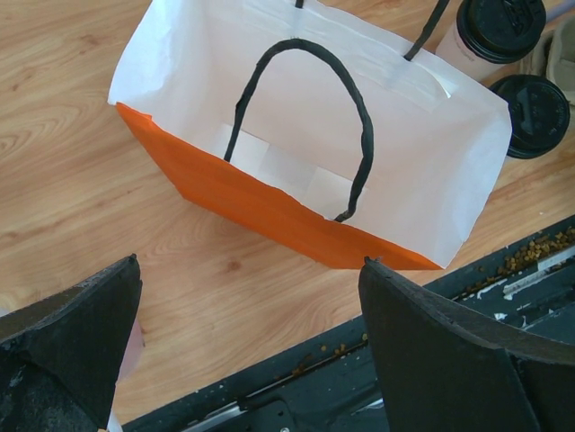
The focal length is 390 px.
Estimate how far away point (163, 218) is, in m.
0.478
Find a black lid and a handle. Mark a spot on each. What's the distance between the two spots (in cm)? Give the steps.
Black lid: pixel (538, 105), depth ≈ 38.8 cm
Handle: pixel (292, 44), depth ≈ 26.3 cm
Gap in the image plane ≈ 26.2 cm
Depth gap = 38.8 - 26.3 = 12.5 cm
Distance = √(gap in the image plane² + depth gap²) = √(26.2² + 12.5²) = 29.0 cm
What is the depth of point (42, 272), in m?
0.464
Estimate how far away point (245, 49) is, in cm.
31.1
